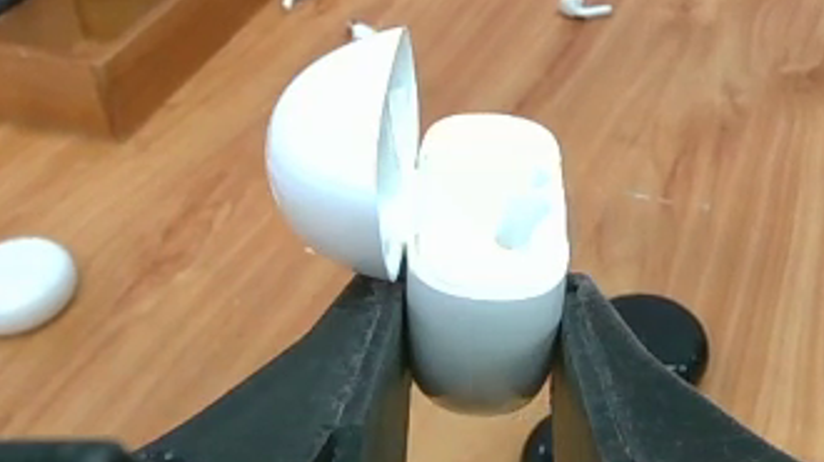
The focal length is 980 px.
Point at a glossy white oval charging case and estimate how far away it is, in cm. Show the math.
Position in the image: (458, 206)
Endpoints: (322, 58), (552, 341)
Apparent size = √((552 - 322)² + (341 - 58)²) = 365 px
Actual size ≈ 4.7 cm
Depth = focal length × actual size / apparent size = 980 × 4.7 / 365 = 12.6 cm
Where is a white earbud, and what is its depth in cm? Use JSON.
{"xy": [568, 3], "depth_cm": 60.6}
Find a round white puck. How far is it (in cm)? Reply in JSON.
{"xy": [13, 285], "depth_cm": 40.3}
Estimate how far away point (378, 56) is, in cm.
13.0
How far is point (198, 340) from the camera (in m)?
0.398
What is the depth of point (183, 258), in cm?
43.9
